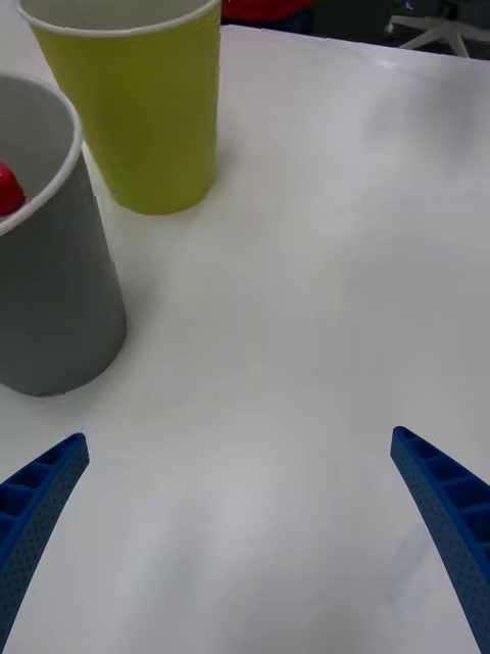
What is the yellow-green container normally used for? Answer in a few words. Holding things
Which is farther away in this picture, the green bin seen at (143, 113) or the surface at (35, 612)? The green bin seen at (143, 113).
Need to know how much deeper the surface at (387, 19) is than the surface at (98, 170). ~1583 mm.
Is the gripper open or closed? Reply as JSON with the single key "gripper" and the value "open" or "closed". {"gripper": "open"}
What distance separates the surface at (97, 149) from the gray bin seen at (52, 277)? ~264 mm.
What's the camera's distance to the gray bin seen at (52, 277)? ~279 mm.
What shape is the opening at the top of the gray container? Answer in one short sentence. The opening is round.
